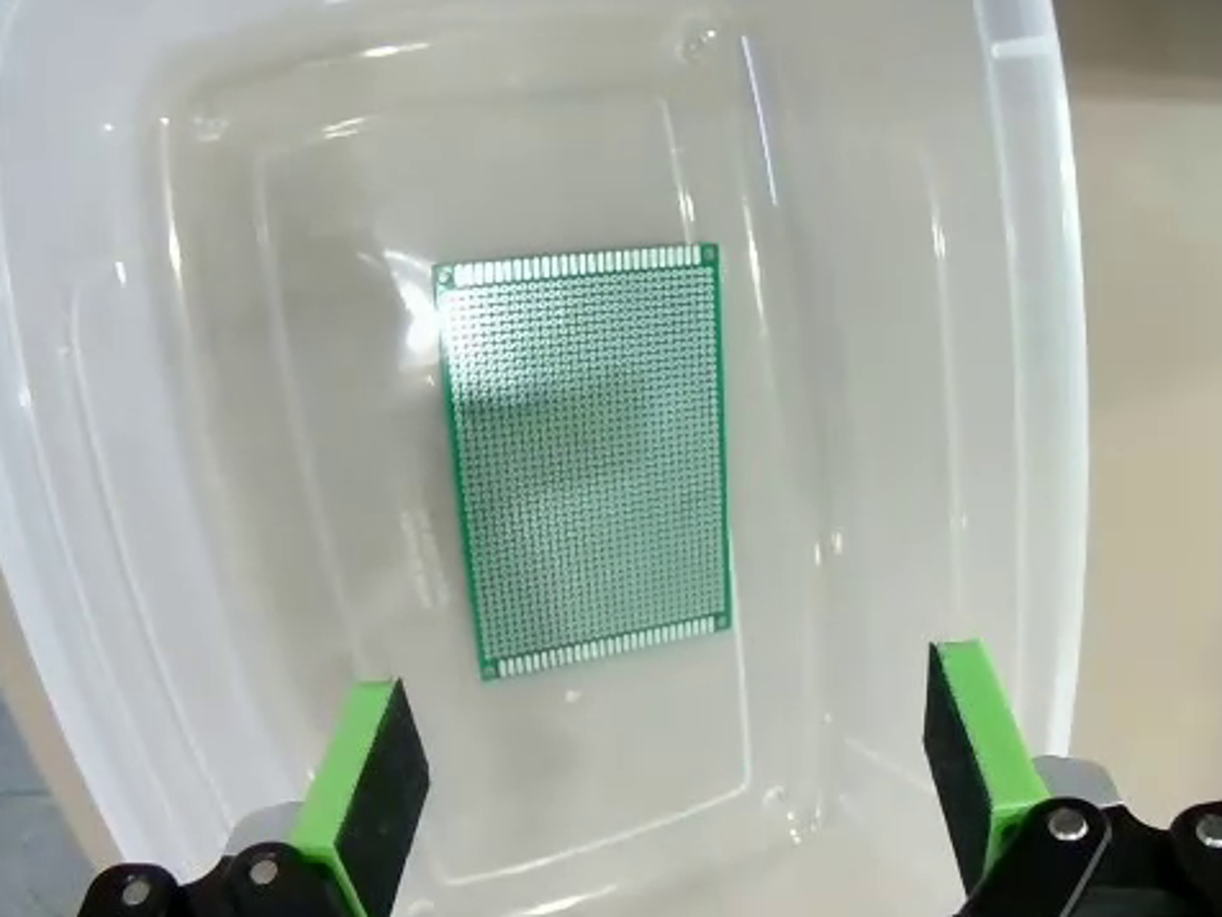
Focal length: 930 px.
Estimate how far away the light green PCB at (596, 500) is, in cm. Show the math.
Actual size: about 12.1 cm
Opposite edges: (575, 254), (610, 653)
Size in the image = sqrt((610 - 575)^2 + (653 - 254)^2) = 401 px
Depth = focal length * actual size / size in the image = 930 * 12.1 / 401 = 28.1 cm
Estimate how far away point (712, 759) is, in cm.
30.4
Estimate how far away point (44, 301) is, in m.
0.14
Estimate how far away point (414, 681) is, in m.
0.26
